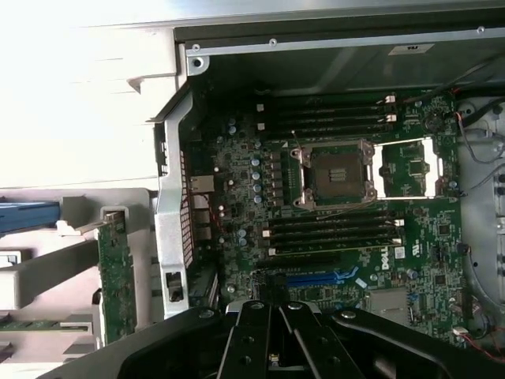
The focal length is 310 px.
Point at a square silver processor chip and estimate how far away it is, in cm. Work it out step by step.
Pixel: (388, 303)
Opposite edges: (369, 306), (407, 306)
Size in pixels = 407 − 369 = 38 px
Real size ≈ 4.4 cm
Distance = focal length × real size ÷ size in pixels = 310 × 4.4 ÷ 38 = 35.9 cm
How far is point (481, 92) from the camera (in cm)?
36.2
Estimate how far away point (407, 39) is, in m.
0.22
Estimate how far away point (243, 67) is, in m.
0.23
